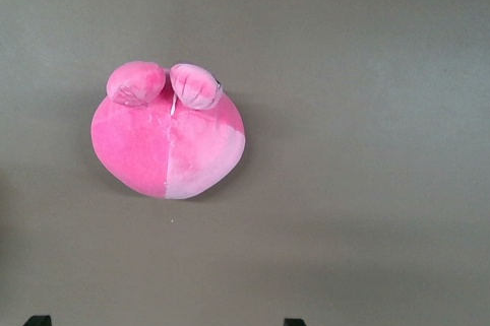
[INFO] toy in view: yes
